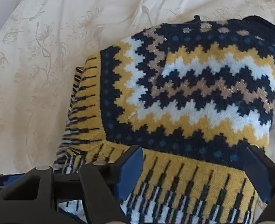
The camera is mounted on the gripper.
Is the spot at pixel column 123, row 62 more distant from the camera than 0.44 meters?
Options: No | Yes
No
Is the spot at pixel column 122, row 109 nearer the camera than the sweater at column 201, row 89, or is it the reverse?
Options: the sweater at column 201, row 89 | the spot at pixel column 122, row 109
the sweater at column 201, row 89
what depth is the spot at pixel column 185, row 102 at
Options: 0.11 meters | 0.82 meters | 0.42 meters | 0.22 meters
0.22 meters
